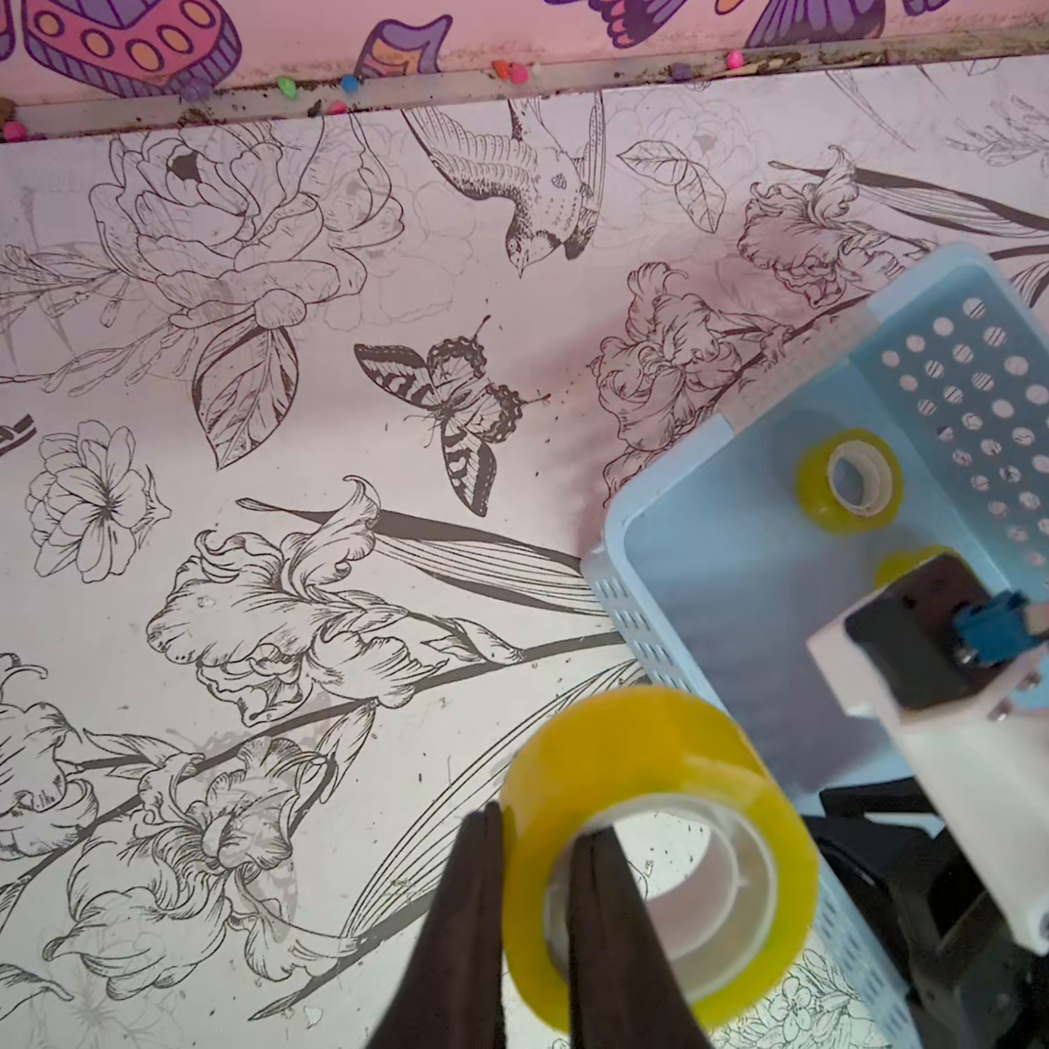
If you cut the photo vertically between the big yellow tape roll @ <640, 748> and the small yellow tape roll @ <844, 511>, would the small yellow tape roll @ <844, 511> be on the left-hand piece?
(A) yes (B) no
B
Is the big yellow tape roll @ <640, 748> the wrong answer to 'which is more to the left in this image, the big yellow tape roll @ <640, 748> or the small yellow tape roll @ <844, 511>?'
(A) yes (B) no
B
If the camera may only move in a straight line, which of the big yellow tape roll @ <640, 748> or the small yellow tape roll @ <844, 511> is the shorter trip to bump?
(A) the small yellow tape roll (B) the big yellow tape roll
B
To make 'the small yellow tape roll @ <844, 511> is ___ the camera than the big yellow tape roll @ <640, 748>' false, which would you put in the blank, closer to or farther from?
(A) closer to (B) farther from
A
